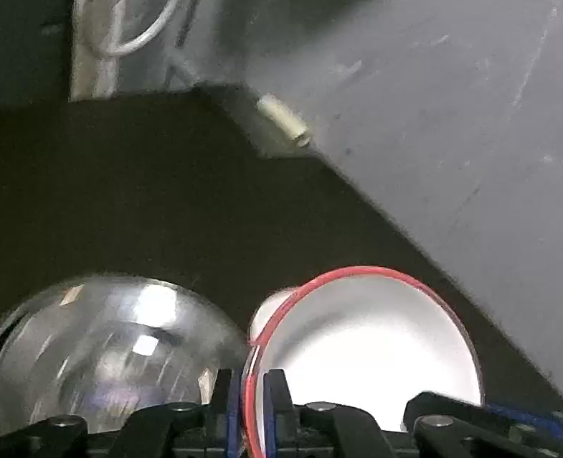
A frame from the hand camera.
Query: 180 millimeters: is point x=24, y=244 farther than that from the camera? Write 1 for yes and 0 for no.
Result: 1
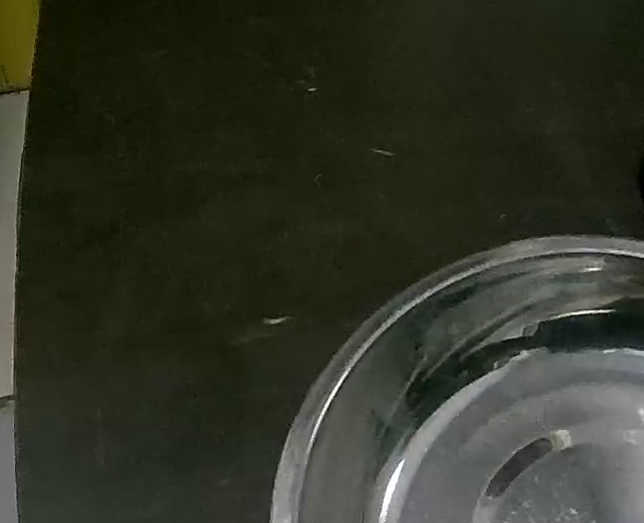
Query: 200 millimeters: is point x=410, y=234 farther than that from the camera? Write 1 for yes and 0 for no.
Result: 1
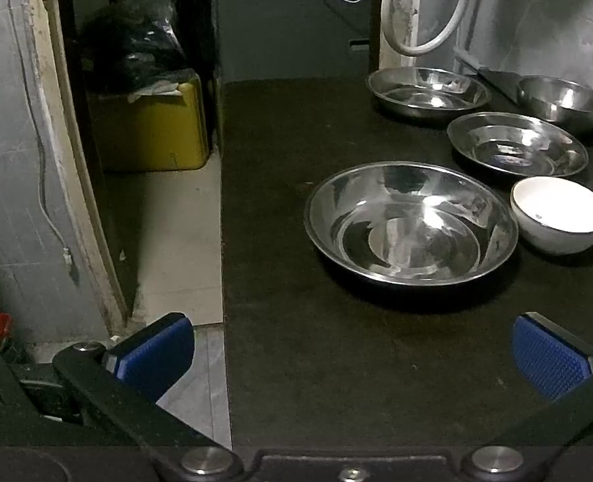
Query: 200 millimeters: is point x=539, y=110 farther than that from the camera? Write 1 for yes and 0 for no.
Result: 1
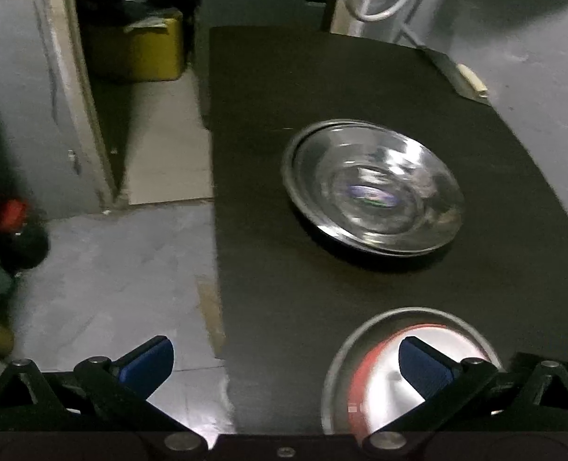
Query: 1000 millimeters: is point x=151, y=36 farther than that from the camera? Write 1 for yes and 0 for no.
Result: 1
